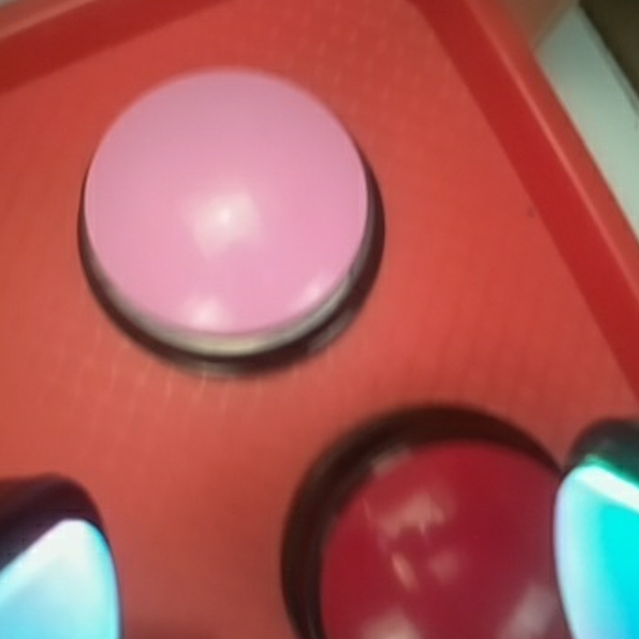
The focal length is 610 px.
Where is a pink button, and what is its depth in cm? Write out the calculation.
Pixel: (229, 202)
Edges: (83, 213), (370, 213)
Size in pixels = 370 - 83 = 287 px
True size ≈ 7.1 cm
Distance = focal length × true size / size in pixels = 610 × 7.1 / 287 = 15.1 cm
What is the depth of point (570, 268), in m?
0.194
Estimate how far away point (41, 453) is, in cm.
16.8
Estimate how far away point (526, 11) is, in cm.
18.1
